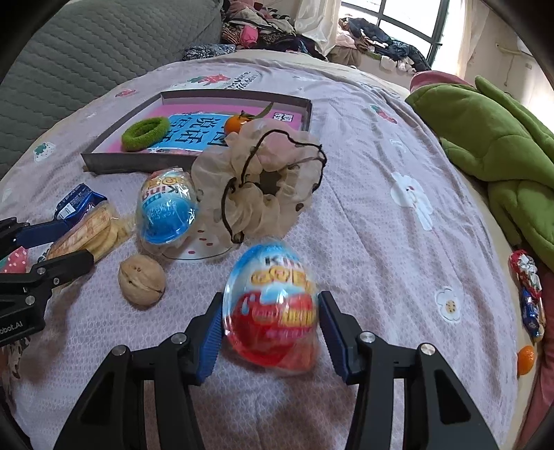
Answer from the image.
* **width (the red-and-blue wrapped egg seen at (271, 306)):** 4.8 cm
